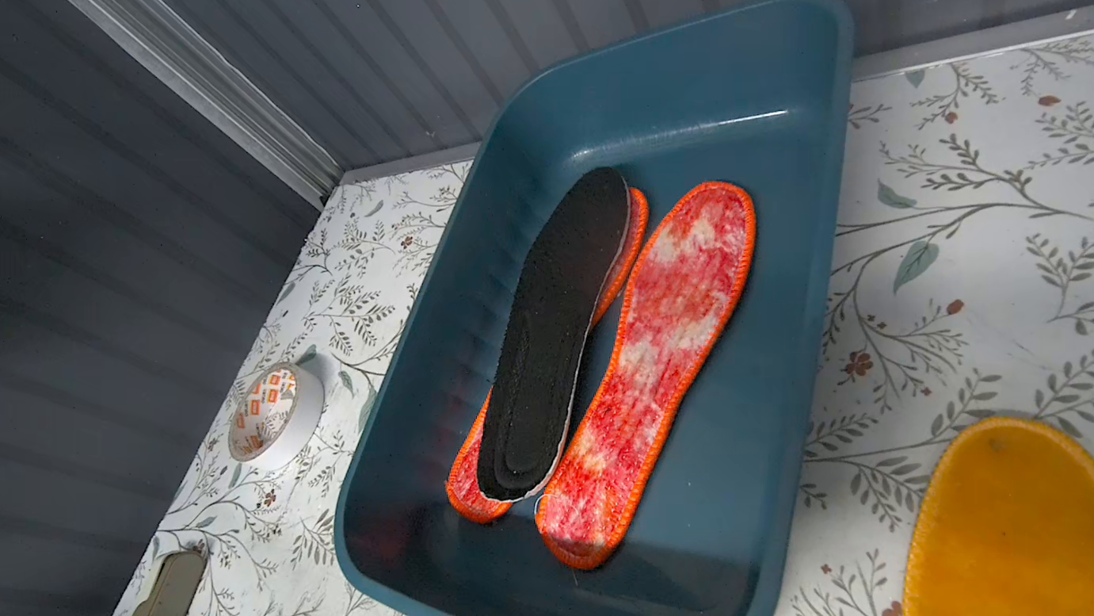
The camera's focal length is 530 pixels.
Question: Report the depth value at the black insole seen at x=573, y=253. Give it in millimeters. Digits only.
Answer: 370

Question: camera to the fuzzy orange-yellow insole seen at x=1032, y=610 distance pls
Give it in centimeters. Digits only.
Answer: 20.2

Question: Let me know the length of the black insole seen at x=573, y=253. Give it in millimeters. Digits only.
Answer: 232

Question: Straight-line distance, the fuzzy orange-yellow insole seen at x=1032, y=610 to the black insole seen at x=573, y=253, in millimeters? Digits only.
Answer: 301

